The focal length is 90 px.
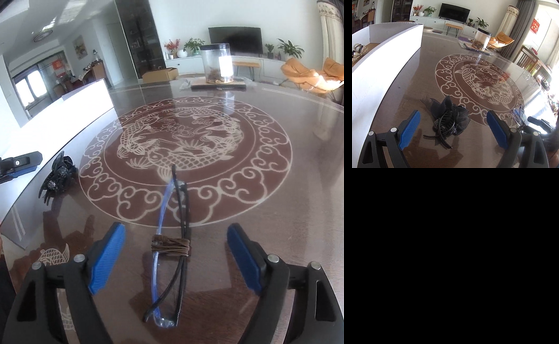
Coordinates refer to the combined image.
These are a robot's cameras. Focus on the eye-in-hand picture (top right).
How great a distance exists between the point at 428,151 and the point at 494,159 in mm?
132

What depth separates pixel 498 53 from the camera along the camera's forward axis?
248.6cm

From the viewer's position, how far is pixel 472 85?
25.8 centimetres

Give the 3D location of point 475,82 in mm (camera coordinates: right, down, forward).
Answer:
(63, -6, 274)

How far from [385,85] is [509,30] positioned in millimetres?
3087

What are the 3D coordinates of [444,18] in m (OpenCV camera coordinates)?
(-0.342, -2.090, 2.302)

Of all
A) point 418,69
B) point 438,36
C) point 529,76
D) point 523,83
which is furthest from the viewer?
point 529,76

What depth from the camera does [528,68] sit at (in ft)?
5.613

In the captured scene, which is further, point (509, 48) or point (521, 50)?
point (509, 48)

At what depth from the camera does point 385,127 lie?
0.109 m

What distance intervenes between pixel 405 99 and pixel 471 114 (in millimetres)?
148

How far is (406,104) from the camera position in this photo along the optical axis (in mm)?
158

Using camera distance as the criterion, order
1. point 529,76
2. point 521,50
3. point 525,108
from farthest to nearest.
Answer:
point 521,50 > point 529,76 > point 525,108

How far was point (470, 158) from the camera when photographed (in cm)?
11.9

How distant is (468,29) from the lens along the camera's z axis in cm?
236.9

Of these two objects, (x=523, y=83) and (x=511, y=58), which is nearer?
(x=523, y=83)

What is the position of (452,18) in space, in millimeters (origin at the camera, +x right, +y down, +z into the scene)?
(-81, -2063, 2259)

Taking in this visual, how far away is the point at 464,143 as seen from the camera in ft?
0.458

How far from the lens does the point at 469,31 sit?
7.886 feet

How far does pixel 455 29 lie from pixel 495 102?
8.911 ft

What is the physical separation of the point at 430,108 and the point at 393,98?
8.5cm

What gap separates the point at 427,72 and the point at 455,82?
85 millimetres
